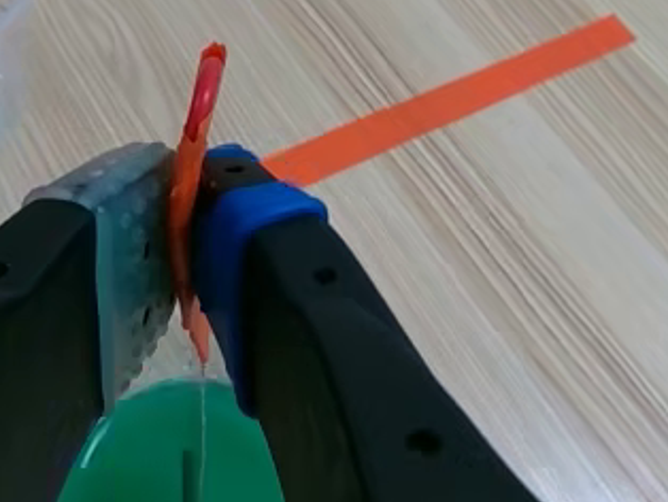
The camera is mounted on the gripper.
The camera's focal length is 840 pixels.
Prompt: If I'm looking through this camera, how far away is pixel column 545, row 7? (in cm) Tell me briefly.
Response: The camera sees pixel column 545, row 7 at a depth of 43.4 cm.

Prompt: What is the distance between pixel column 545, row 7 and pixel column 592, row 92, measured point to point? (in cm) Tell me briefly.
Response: Pixel column 592, row 92 lies at a distance from pixel column 545, row 7 of about 5.7 cm.

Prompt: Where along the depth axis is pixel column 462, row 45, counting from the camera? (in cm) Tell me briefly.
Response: Seen from the camera, pixel column 462, row 45 lies at a depth of 40.9 cm.

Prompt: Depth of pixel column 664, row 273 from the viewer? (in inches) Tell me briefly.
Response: From the lens, pixel column 664, row 273 is about 14.6 in away.

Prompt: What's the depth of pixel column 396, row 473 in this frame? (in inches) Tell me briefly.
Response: In this image, the depth of pixel column 396, row 473 is roughly 2.6 in.

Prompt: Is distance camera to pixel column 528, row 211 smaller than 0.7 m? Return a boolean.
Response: True

